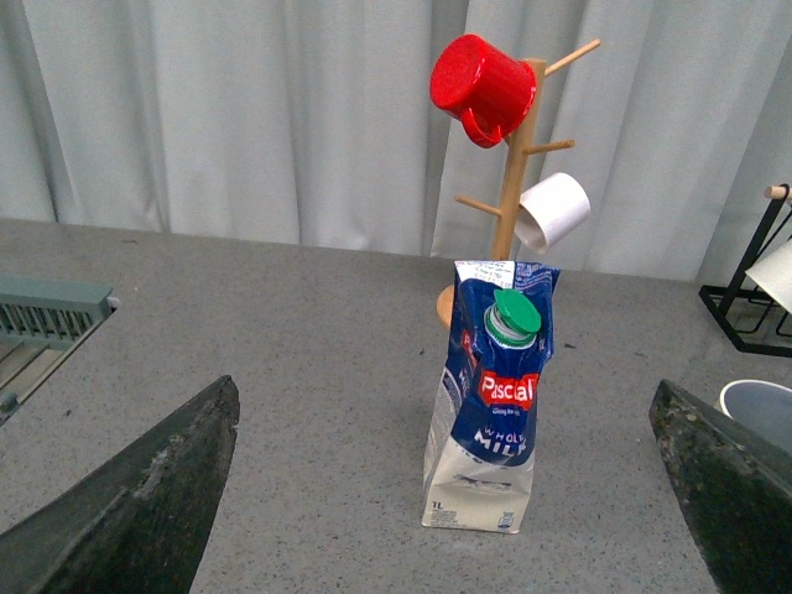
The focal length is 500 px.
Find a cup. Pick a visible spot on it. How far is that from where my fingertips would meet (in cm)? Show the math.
Where the fingertips would meet: pixel (445, 395), depth ≈ 10.2 cm
Cup: pixel (479, 86), depth ≈ 40.6 cm
Ahead = object depth − fingertip depth = 40.6 − 10.2 = 30.4 cm
Right of the fingertips ≈ 5.9 cm
Down from the fingertips ≈ -19.9 cm
Distance = √(ahead² + right² + down²) = √(30.4² + 5.9² + (-19.9)²) = 36.8 cm
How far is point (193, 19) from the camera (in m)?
0.591
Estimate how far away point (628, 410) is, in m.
0.490
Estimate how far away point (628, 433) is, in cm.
46.4
